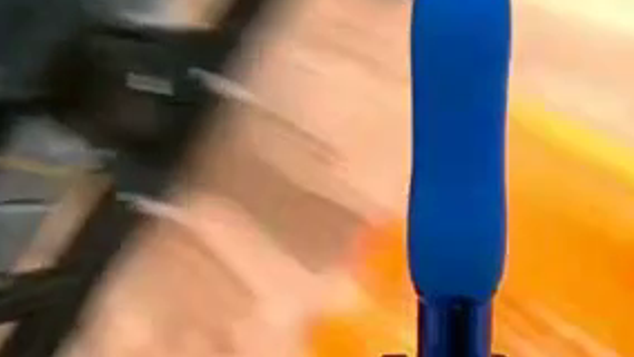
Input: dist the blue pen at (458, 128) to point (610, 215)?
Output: Around 23.8 centimetres.
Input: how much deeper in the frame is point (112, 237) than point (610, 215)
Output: Around 27.1 centimetres.
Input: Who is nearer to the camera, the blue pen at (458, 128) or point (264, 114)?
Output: The blue pen at (458, 128).
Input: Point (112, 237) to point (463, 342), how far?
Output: Around 51.0 centimetres.
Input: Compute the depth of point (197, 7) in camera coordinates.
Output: Around 65.9 centimetres.
